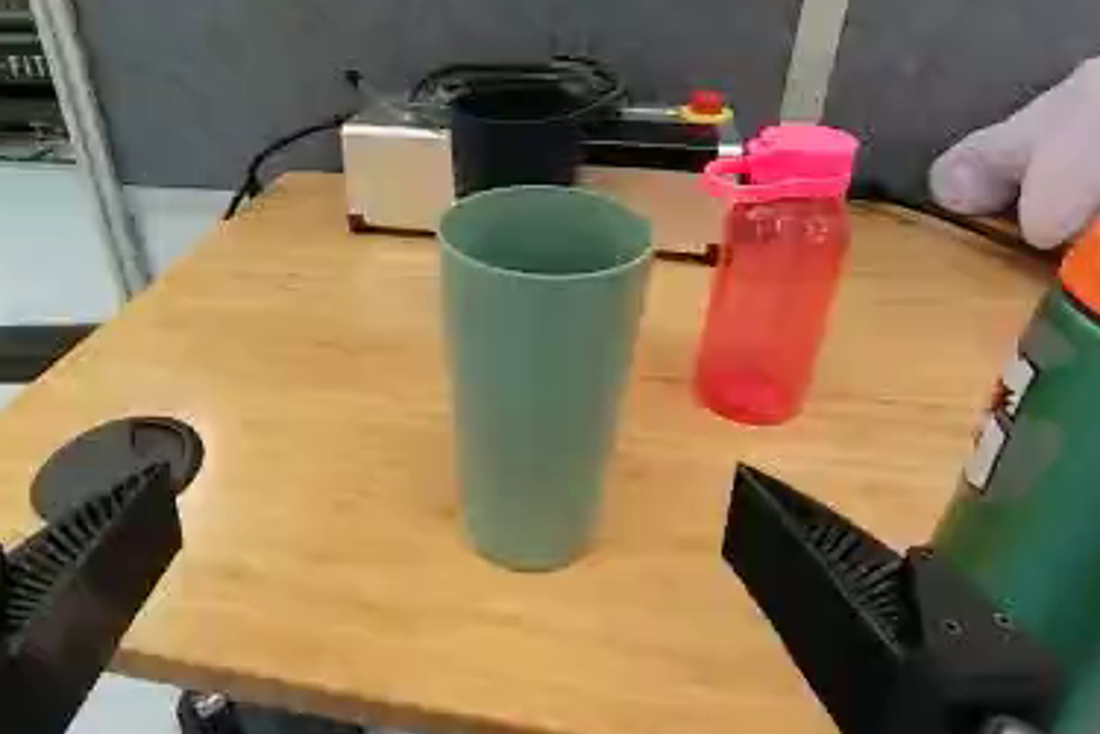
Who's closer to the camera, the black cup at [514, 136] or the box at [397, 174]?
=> Of the black cup at [514, 136] and the box at [397, 174], nearest the camera position is the black cup.
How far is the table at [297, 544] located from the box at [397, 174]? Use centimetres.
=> The actual distance between the table at [297, 544] and the box at [397, 174] is close to 38.1 centimetres.
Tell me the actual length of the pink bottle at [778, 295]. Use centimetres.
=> The longest measurement of the pink bottle at [778, 295] is around 17.7 centimetres.
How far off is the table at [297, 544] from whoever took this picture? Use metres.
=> From the lens, the table at [297, 544] is about 0.358 metres away.
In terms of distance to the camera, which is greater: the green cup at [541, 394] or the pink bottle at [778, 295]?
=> Of the green cup at [541, 394] and the pink bottle at [778, 295], the more remote from the camera is the pink bottle.
